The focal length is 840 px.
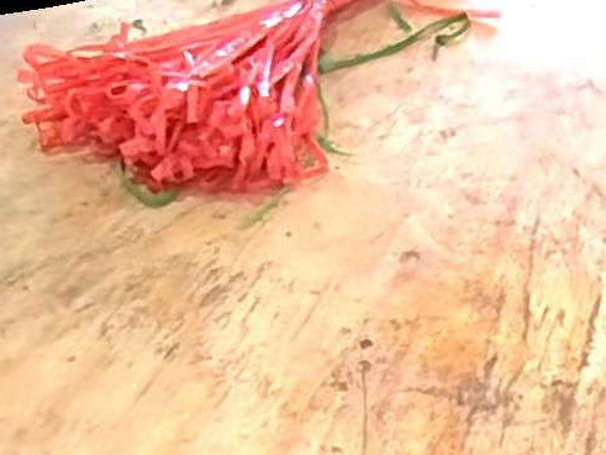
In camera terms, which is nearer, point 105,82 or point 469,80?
point 105,82

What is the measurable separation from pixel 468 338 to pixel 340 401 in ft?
0.222

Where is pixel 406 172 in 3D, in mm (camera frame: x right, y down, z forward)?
(57, -30, 457)

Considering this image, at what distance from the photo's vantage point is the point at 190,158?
434mm

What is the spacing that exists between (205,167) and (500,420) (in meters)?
0.194

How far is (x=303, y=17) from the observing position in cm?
52.2

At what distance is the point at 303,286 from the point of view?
0.394m

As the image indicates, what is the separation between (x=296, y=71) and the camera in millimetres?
494

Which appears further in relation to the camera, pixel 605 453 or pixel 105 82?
pixel 105 82

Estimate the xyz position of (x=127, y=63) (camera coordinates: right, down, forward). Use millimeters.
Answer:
(-93, -87, 462)

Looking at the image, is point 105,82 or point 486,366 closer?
point 486,366

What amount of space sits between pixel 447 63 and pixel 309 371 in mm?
265

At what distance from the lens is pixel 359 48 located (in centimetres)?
55.4

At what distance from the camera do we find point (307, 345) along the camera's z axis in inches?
14.45

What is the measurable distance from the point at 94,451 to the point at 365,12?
14.56 inches

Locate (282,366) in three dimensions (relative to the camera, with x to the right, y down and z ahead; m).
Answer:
(-0.009, 0.059, 0.358)

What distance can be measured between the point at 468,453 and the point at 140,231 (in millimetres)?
193

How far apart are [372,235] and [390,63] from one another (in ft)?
0.535

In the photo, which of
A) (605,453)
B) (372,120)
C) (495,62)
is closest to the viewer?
(605,453)

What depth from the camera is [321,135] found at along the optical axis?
1.567ft

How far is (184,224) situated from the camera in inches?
16.69

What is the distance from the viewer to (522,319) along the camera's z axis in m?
0.379

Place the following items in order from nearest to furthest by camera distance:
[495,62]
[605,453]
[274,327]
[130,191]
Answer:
[605,453] → [274,327] → [130,191] → [495,62]
